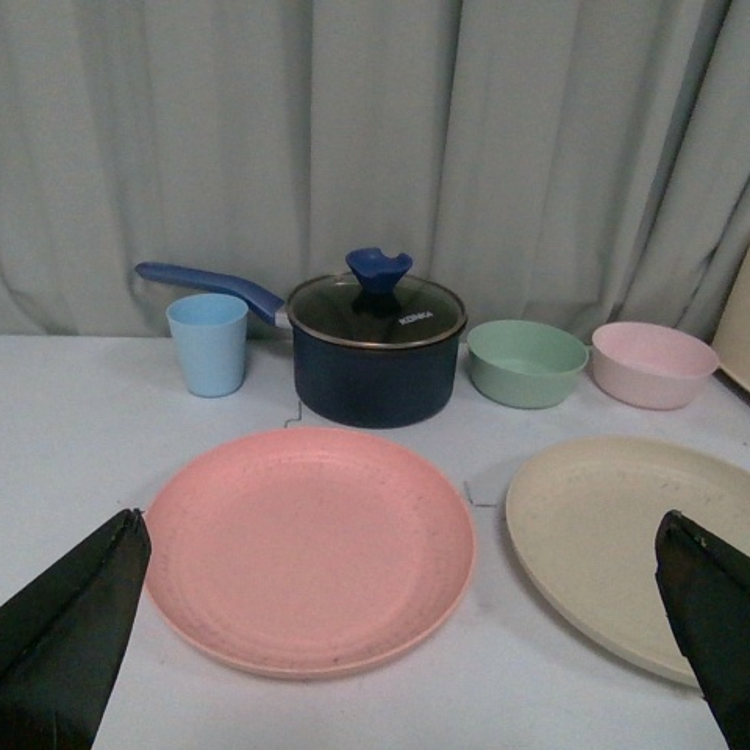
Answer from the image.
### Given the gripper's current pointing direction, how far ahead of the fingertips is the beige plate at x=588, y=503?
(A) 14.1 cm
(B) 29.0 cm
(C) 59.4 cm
(B) 29.0 cm

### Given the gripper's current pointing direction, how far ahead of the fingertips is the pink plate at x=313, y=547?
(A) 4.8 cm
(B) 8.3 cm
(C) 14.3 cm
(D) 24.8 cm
(D) 24.8 cm

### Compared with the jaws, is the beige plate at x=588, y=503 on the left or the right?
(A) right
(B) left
(A) right

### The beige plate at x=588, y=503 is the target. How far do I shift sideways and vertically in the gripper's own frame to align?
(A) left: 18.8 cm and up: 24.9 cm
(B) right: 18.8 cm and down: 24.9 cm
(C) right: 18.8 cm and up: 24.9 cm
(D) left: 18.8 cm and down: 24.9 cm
(B) right: 18.8 cm and down: 24.9 cm

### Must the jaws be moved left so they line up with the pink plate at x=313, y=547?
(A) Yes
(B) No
(A) Yes

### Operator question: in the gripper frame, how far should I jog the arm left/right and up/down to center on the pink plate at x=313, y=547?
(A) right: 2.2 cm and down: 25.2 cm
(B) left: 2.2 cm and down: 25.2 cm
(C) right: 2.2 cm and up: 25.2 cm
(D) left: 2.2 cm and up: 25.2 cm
(B) left: 2.2 cm and down: 25.2 cm

